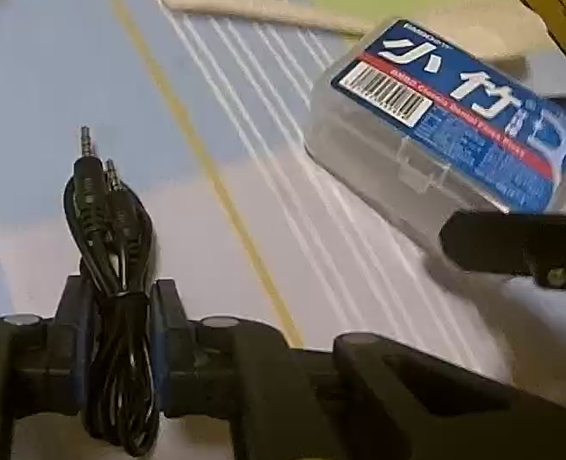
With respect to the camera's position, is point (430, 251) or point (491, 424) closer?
point (491, 424)

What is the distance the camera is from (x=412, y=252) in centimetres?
20.3

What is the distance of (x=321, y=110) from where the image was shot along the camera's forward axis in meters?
0.192

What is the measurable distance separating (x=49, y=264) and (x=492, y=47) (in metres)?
0.194

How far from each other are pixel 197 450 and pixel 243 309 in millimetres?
42

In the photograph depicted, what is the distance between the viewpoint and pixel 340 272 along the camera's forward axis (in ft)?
0.634

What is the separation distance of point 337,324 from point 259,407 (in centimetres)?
10.6

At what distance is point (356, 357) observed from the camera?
0.318 ft

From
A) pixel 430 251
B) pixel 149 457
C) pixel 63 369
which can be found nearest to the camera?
pixel 63 369

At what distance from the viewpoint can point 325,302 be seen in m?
0.187

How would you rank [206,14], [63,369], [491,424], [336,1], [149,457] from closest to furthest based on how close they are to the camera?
[491,424]
[63,369]
[149,457]
[206,14]
[336,1]

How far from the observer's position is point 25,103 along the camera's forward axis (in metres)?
0.190

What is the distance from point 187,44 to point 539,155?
125 mm

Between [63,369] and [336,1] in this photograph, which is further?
[336,1]

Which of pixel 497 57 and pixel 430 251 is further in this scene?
pixel 497 57

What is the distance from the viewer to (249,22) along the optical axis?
0.230 m

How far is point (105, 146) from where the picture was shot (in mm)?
191

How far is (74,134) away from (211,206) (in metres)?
0.048

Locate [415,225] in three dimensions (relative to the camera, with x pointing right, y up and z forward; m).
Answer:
(0.041, 0.001, 0.196)

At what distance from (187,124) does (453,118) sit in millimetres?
83

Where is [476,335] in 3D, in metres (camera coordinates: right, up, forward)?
(0.062, -0.034, 0.196)

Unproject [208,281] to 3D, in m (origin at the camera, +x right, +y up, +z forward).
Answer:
(-0.021, -0.014, 0.180)

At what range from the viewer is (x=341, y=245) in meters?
0.197
